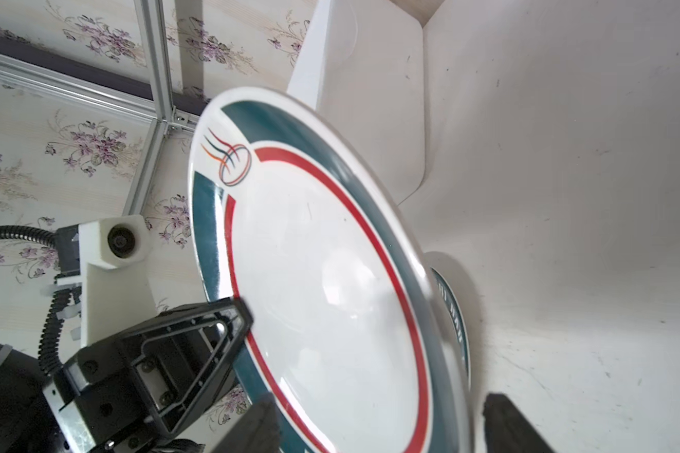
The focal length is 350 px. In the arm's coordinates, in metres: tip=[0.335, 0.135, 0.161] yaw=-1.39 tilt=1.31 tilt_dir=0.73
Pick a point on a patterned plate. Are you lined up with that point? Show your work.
Patterned plate: at (300, 238)
Going straight down, the gripper lands at: (438, 412)
Error right in the image ~ -0.039 m
Error up in the image ~ 0.062 m
Image right, in the arm's axes = (cos(yaw), sin(yaw)) = (cos(-1.39), sin(-1.39)) = (0.180, -0.984)
Image up, in the arm's axes = (-sin(yaw), cos(yaw)) = (0.984, 0.180)
Move = error right * image right + error up * image up = -0.039 * (0.180, -0.984) + 0.062 * (0.984, 0.180) = (0.054, 0.050) m
New position = tip + move = (0.335, 0.135) + (0.054, 0.050) = (0.389, 0.185) m
Distance to move = sqrt(0.054**2 + 0.050**2) = 0.074 m
Lined up (within 0.02 m)? 0.074 >= 0.02, so no
